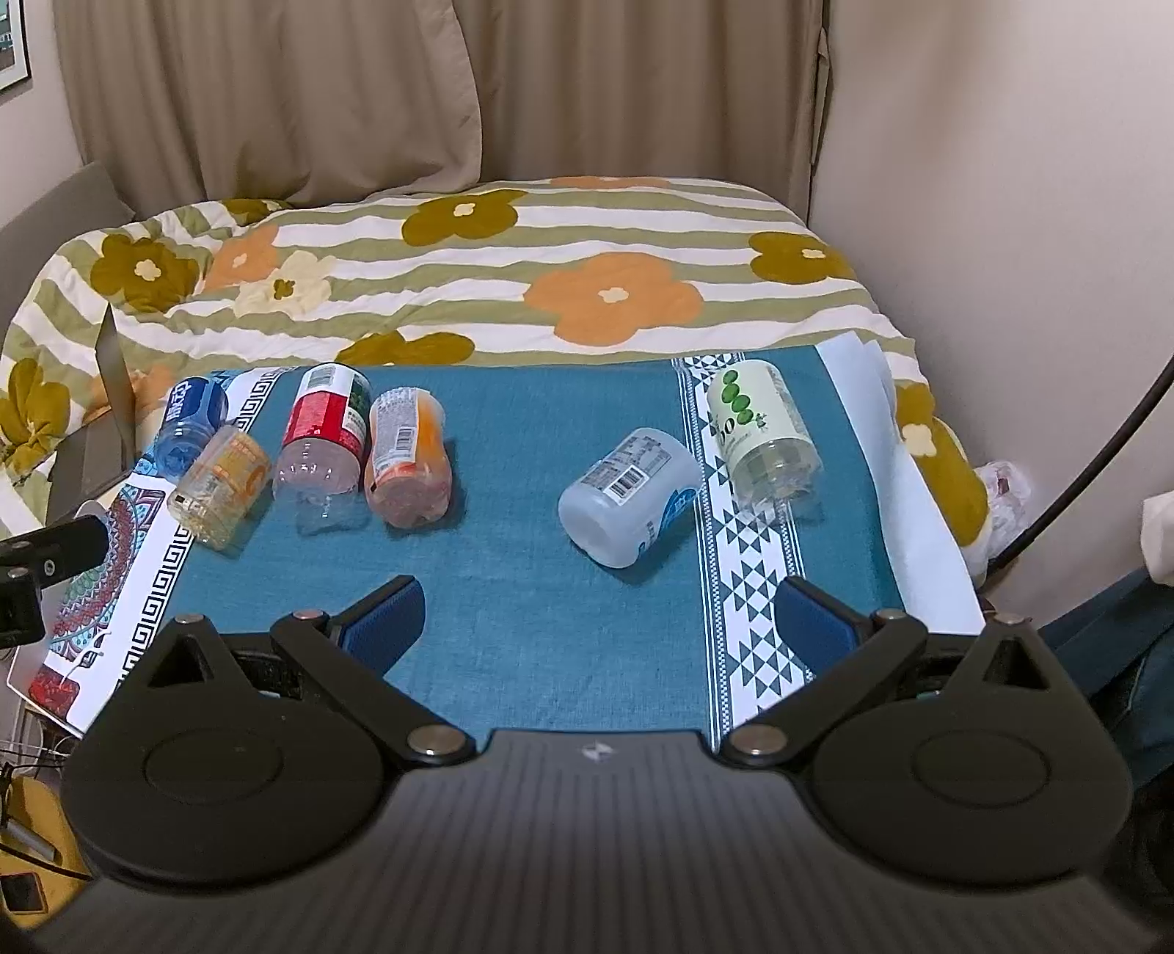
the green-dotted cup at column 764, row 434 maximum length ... 11.3 cm
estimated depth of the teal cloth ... 32.1 cm
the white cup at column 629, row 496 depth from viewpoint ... 30.6 cm
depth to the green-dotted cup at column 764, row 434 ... 33.5 cm
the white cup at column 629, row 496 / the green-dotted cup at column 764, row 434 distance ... 9.9 cm
